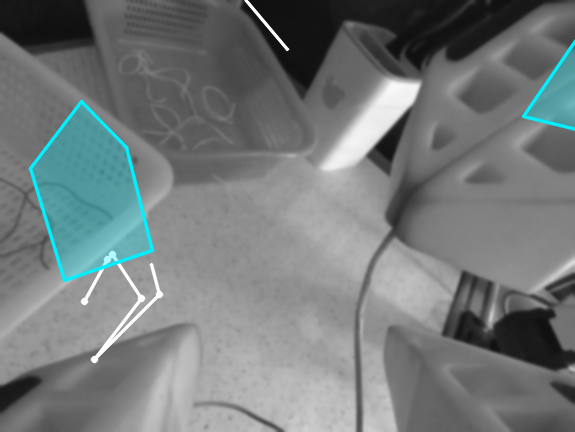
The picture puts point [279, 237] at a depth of 0.49 m.
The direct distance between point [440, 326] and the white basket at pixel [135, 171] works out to 0.47 m.
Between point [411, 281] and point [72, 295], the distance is 0.46 m.
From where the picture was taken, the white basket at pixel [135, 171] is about 0.35 m away.
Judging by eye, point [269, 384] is 0.37 m from the camera.
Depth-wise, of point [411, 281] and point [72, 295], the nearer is point [72, 295].
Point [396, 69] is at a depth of 0.50 m.
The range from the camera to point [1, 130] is 0.39 m.
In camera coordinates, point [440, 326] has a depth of 0.52 m.
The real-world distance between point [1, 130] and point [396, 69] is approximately 0.50 m.
